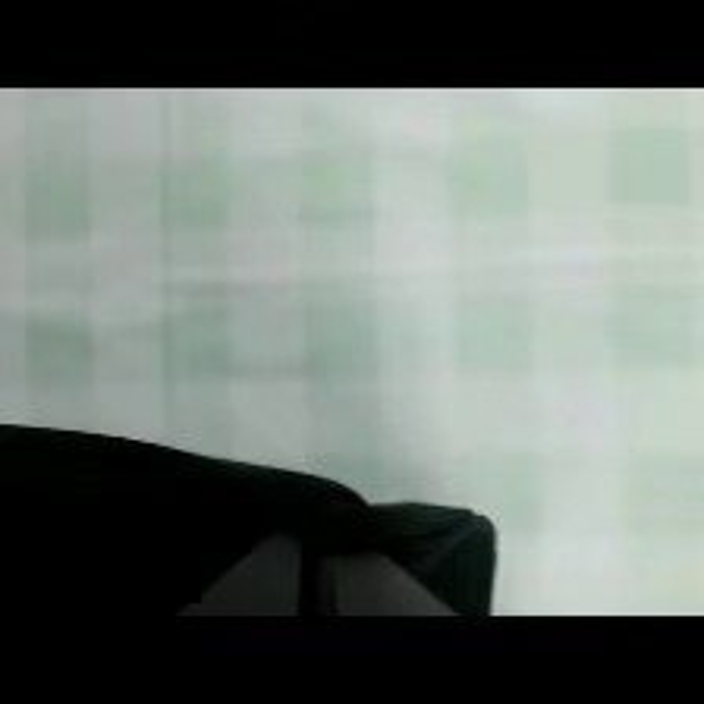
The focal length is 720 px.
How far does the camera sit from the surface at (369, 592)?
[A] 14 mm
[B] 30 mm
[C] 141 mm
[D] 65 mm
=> [C] 141 mm
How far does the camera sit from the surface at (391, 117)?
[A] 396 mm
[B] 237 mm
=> [A] 396 mm
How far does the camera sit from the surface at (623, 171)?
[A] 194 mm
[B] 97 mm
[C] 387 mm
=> [C] 387 mm
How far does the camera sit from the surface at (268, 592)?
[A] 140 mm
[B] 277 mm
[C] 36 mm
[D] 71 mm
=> [A] 140 mm
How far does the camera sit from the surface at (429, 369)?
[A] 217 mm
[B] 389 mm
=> [B] 389 mm
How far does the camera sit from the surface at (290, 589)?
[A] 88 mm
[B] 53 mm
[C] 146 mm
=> [C] 146 mm
